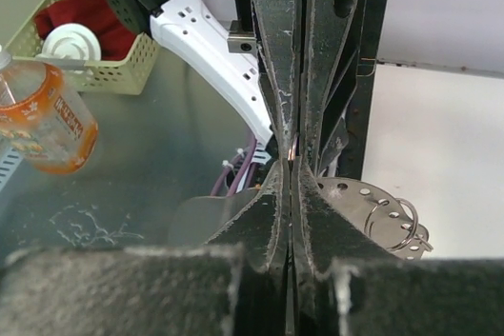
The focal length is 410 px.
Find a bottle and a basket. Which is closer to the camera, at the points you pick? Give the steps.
Bottle: pixel (37, 112), depth ~ 48.8 cm
Basket: pixel (118, 77), depth ~ 63.7 cm
Depths: 48.8 < 63.7
Closer to the camera: bottle
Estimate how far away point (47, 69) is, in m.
0.513
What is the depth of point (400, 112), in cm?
63.7
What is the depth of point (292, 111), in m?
0.161
